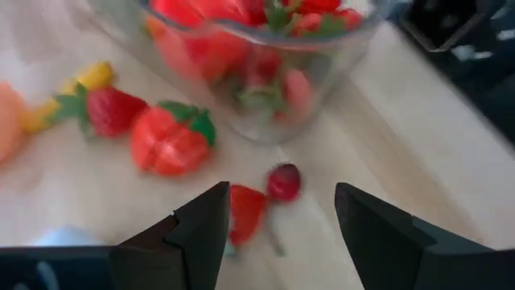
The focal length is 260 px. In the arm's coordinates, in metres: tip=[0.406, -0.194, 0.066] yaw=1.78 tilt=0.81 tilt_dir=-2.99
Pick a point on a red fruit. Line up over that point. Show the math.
Red fruit: pixel (283, 184)
Spot straight below the gripper: (272, 217)
Offset right in the picture: about 0.005 m
Offset up in the picture: about 0.014 m
Picture right, in the arm's axes = (cos(yaw), sin(yaw)) = (cos(1.78), sin(1.78)) = (-0.208, 0.978)
Picture up, in the arm's axes = (-sin(yaw), cos(yaw)) = (-0.978, -0.208)
Move = offset right * picture right + offset up * picture up = 0.005 * (-0.208, 0.978) + 0.014 * (-0.978, -0.208) = (-0.015, 0.002) m
Target = tip + move = (0.406, -0.194) + (-0.015, 0.002) = (0.391, -0.192) m
Length of the move = sqrt((-0.015)^2 + 0.002^2) = 0.015 m
Lined up already (within 0.02 m)? 0.015 < 0.02, so yes
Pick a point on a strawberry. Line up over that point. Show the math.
Strawberry: pixel (105, 107)
Spot straight below the gripper: (272, 217)
Offset right in the picture: about -0.100 m
Offset up in the picture: about 0.056 m
Picture right, in the arm's axes = (cos(yaw), sin(yaw)) = (cos(1.78), sin(1.78)) = (-0.208, 0.978)
Picture up, in the arm's axes = (-sin(yaw), cos(yaw)) = (-0.978, -0.208)
Move = offset right * picture right + offset up * picture up = -0.100 * (-0.208, 0.978) + 0.056 * (-0.978, -0.208) = (-0.034, -0.109) m
Target = tip + move = (0.406, -0.194) + (-0.034, -0.109) = (0.372, -0.303) m
Length of the move = sqrt((-0.034)^2 + (-0.109)^2) = 0.114 m
Lined up already (within 0.02 m)? 0.114 >= 0.02, so no
